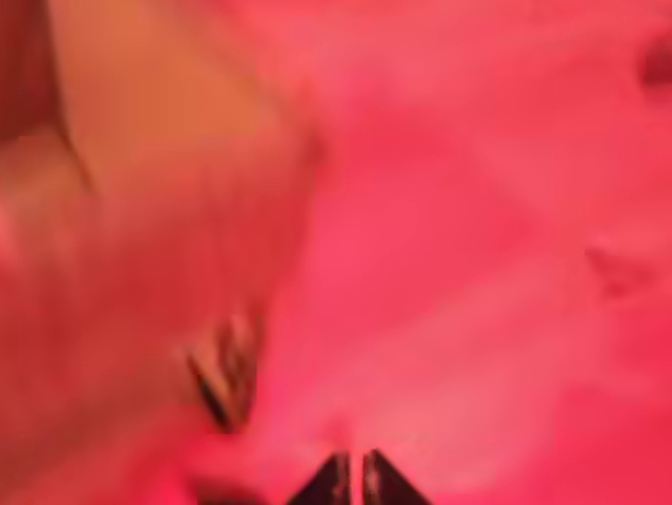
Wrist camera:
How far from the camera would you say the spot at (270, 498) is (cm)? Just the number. 29.3
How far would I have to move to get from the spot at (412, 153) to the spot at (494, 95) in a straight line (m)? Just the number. 0.060
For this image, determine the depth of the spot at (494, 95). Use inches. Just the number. 16.5
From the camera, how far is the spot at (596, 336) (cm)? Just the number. 35.3
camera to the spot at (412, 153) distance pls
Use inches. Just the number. 15.4
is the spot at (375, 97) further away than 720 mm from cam no
